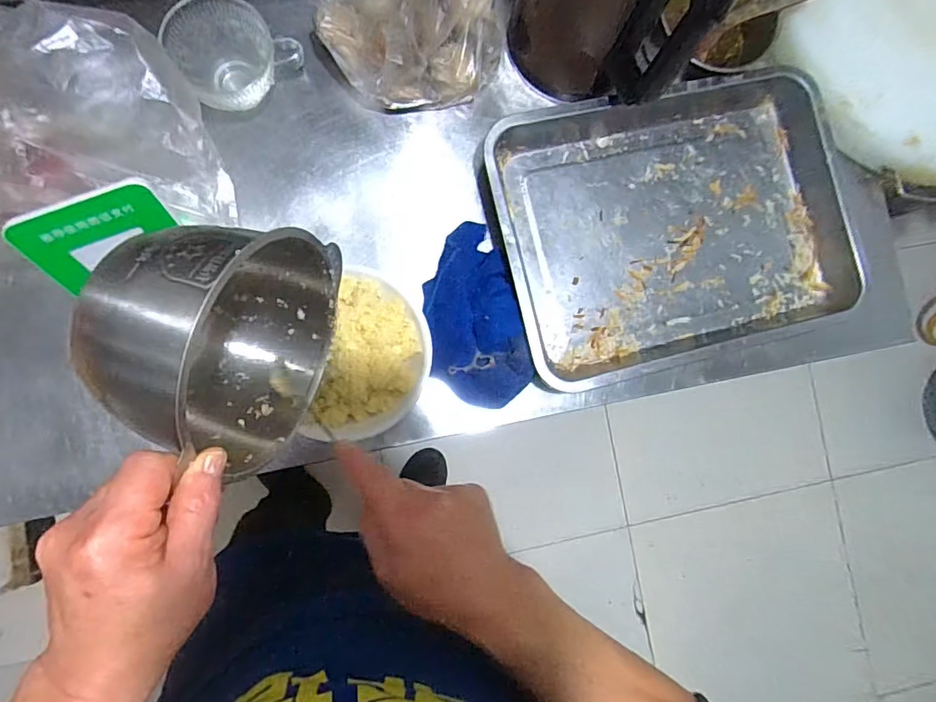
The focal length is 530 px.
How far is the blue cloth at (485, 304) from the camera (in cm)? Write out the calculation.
Edge pixels: (455, 228), (499, 408)
Real size ≈ 19.2 cm
Size in the image = sqrt((499 - 455)^2 + (408 - 228)^2) = 185 px
Distance from the camera = focal length * real size / size in the image = 530 * 19.2 / 185 = 55.0 cm
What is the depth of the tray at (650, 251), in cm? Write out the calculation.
Edge pixels: (507, 263), (836, 178)
Real size ≈ 37.7 cm
Size in the image = sqrt((836 - 507)^2 + (263 - 178)^2) = 340 px
Distance from the camera = focal length * real size / size in the image = 530 * 37.7 / 340 = 58.8 cm
